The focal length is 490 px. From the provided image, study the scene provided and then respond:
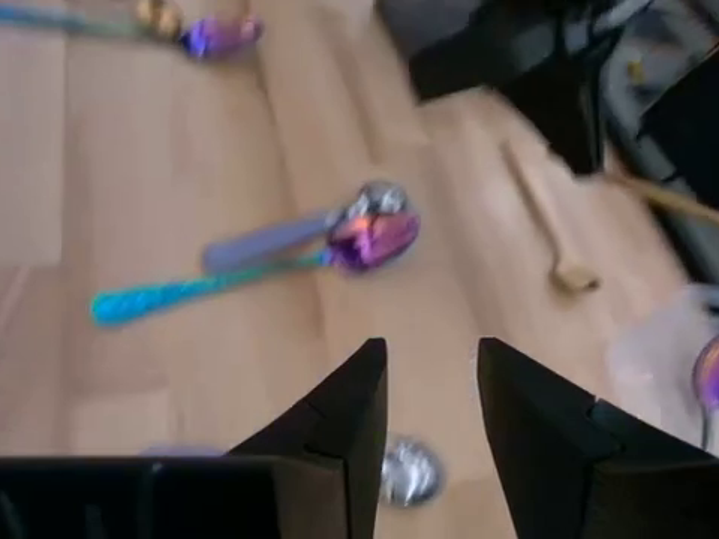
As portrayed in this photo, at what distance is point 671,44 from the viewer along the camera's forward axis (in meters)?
3.029

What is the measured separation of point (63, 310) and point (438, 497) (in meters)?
0.226

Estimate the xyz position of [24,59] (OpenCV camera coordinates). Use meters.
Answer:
(-0.218, -0.137, 0.332)

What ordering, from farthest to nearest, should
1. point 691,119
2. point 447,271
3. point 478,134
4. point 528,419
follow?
point 691,119 → point 478,134 → point 447,271 → point 528,419

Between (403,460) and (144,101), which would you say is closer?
(403,460)

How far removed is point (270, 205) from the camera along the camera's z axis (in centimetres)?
33.8

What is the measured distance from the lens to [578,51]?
221mm

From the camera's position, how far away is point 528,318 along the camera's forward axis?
365 millimetres

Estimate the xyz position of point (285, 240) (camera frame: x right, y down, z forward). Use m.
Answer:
(-0.048, -0.019, 0.323)

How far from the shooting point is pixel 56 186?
29.4 centimetres

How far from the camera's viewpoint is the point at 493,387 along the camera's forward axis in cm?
9.5

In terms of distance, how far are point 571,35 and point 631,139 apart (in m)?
0.377

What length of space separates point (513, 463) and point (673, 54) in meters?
3.756

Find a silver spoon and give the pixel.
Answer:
(408,472)

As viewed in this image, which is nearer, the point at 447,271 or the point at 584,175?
the point at 584,175

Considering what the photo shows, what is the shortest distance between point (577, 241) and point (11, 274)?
41.5 cm

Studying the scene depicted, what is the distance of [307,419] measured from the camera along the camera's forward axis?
0.067m

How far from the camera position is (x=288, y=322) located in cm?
29.9
